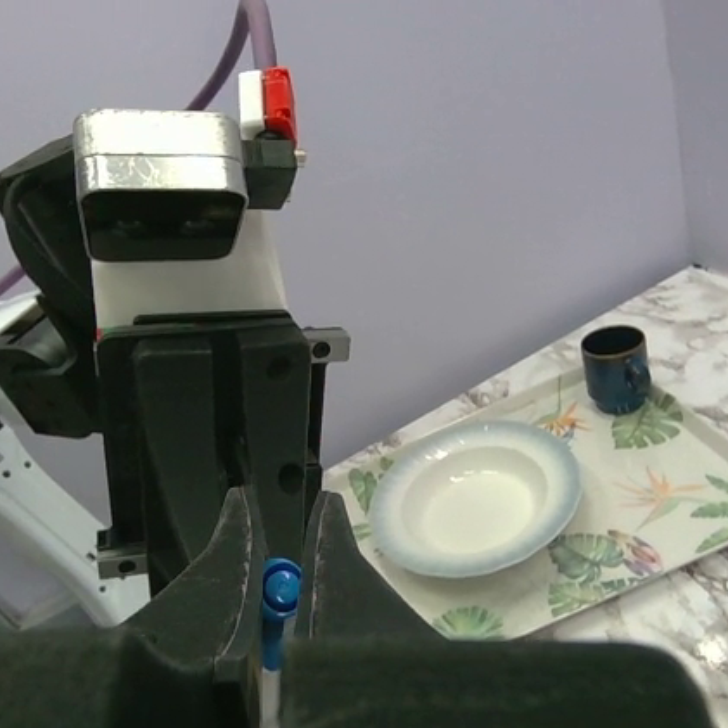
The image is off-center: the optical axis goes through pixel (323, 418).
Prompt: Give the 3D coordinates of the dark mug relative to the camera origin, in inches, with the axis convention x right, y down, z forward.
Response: [11.7, -2.5, 26.9]

